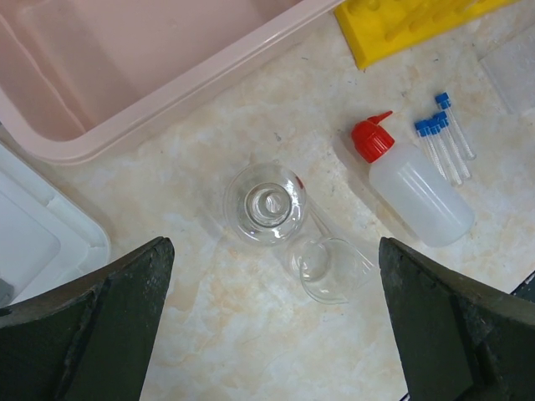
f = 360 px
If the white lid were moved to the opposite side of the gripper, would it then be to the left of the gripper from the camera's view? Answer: no
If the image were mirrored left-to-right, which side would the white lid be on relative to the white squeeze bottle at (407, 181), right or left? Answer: right
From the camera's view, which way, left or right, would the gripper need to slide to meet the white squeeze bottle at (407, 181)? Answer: right
